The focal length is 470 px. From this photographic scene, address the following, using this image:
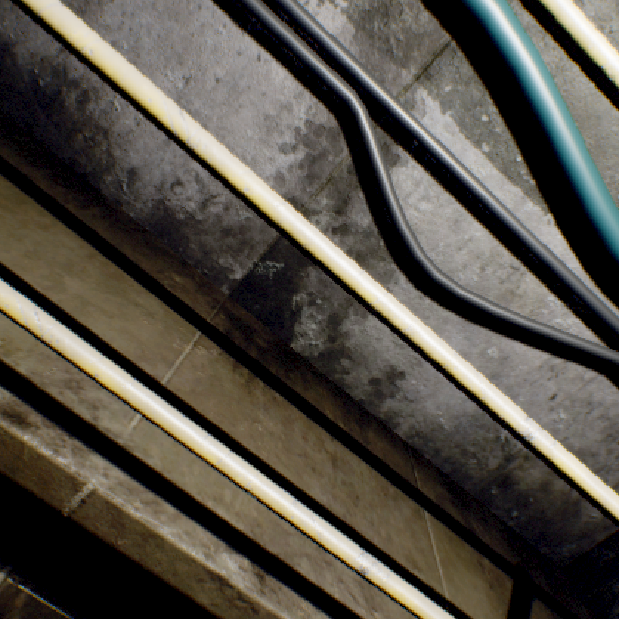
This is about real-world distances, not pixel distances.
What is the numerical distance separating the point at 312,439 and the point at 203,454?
96cm

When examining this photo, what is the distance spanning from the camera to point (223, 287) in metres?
2.33

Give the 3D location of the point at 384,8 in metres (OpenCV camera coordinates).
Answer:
(0.30, -1.22, 1.89)

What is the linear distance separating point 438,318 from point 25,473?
1.83 m

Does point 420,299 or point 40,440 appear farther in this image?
point 420,299

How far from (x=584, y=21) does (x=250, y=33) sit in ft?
5.26

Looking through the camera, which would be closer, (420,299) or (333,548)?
(333,548)

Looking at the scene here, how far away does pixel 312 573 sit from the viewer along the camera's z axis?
1301 millimetres

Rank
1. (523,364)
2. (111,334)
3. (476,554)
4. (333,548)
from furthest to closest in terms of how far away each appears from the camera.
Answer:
(523,364)
(476,554)
(111,334)
(333,548)

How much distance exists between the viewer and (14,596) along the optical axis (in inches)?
55.6

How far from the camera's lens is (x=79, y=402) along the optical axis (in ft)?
3.85

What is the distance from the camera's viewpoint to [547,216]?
2.13 meters

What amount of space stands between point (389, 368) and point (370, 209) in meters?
0.82

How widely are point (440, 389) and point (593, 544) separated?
1355 millimetres

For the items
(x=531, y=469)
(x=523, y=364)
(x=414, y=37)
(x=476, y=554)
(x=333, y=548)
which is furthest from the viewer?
(x=531, y=469)

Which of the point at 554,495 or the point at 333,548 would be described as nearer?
the point at 333,548

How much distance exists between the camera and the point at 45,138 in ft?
7.03

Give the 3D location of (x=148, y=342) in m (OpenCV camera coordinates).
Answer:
(-0.54, 0.11, 1.57)

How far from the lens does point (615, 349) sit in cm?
232

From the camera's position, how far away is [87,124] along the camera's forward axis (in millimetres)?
2115

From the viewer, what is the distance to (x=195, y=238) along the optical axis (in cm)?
226

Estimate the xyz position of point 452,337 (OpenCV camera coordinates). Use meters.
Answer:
(0.71, 0.14, 2.36)

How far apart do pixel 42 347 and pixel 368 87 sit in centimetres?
154
